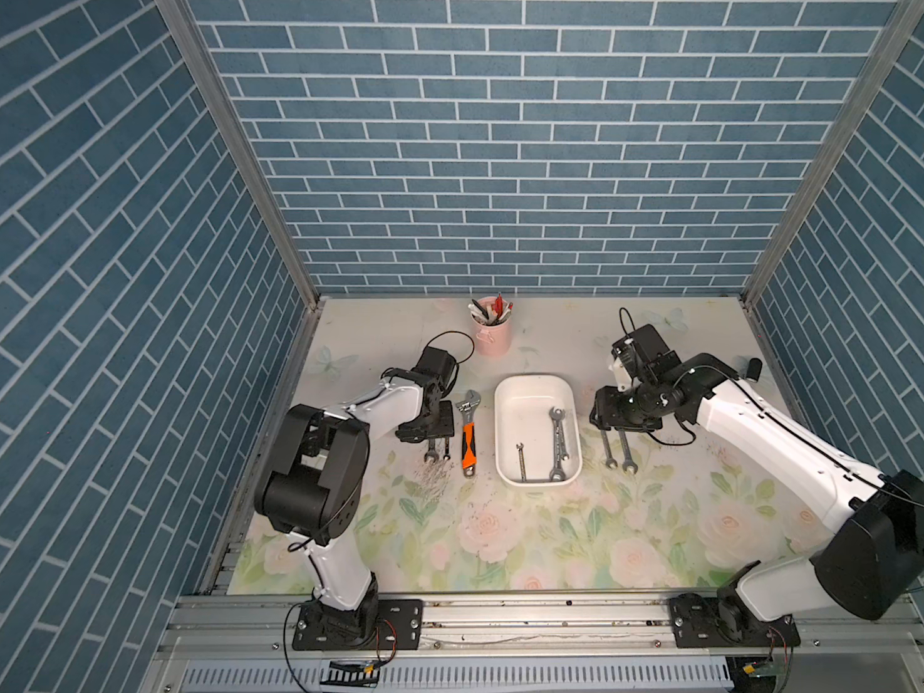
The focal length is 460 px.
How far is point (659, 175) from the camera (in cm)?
99.7
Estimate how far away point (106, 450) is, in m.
0.633
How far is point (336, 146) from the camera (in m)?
0.947
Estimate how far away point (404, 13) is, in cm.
76.6
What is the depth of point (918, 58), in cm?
75.7
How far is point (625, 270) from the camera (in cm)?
120.2
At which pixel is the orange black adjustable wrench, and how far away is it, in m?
(472, 399), 1.019 m
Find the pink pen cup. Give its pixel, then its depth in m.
(488, 340), 1.040 m
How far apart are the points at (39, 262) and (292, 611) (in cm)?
56.8
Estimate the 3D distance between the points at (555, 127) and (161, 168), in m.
0.686
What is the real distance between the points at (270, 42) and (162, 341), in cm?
54.1
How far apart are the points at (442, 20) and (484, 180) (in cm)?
30.5
